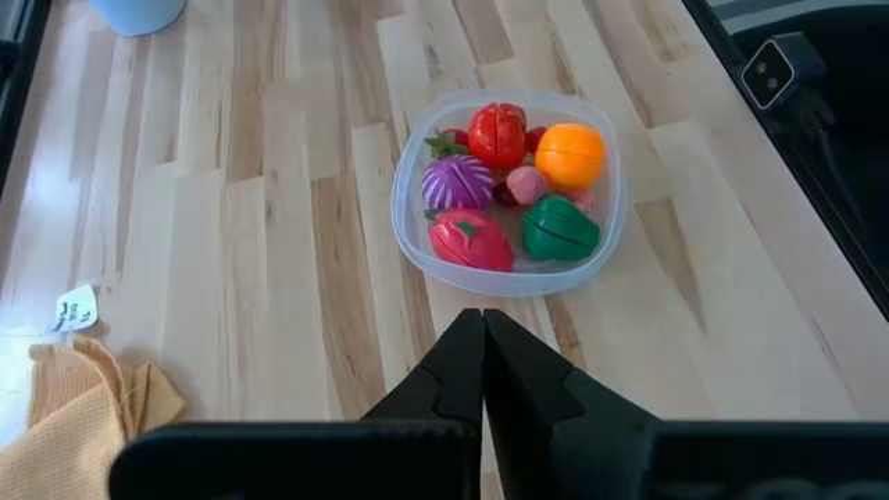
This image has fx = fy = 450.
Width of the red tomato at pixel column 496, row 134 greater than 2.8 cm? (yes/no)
yes
